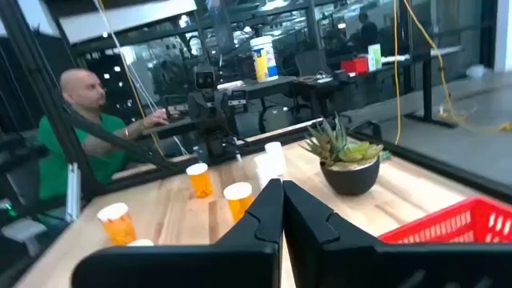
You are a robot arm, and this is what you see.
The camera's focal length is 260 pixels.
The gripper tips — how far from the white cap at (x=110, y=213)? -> 441mm.
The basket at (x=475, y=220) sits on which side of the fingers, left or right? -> Right.
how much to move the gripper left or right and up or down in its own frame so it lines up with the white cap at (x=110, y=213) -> Left: 270mm / down: 212mm.
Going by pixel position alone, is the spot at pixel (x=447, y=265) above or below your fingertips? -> Below.
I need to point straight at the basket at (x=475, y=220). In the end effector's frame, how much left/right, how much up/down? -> Right: 226mm / down: 124mm.
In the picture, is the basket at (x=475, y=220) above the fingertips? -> No.
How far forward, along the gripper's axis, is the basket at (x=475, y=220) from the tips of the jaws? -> 141mm.
